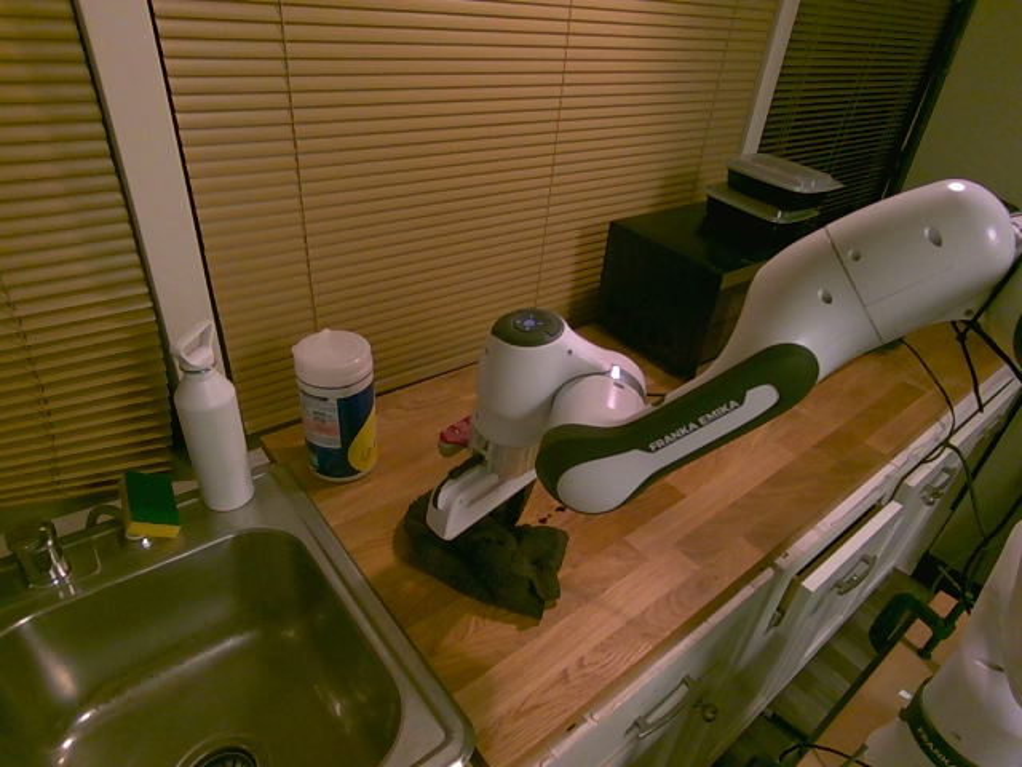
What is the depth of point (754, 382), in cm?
51.0
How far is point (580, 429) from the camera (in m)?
0.571
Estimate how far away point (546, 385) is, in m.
0.628
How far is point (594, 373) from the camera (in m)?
0.631
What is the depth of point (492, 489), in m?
0.733
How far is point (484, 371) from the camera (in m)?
0.643
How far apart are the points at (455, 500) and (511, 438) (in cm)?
9.1
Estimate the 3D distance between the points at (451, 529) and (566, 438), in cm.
21.0
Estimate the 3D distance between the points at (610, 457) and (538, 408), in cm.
11.4
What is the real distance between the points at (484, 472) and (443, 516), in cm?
6.6
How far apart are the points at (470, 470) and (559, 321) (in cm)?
19.0
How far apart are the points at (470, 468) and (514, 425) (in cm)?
7.4
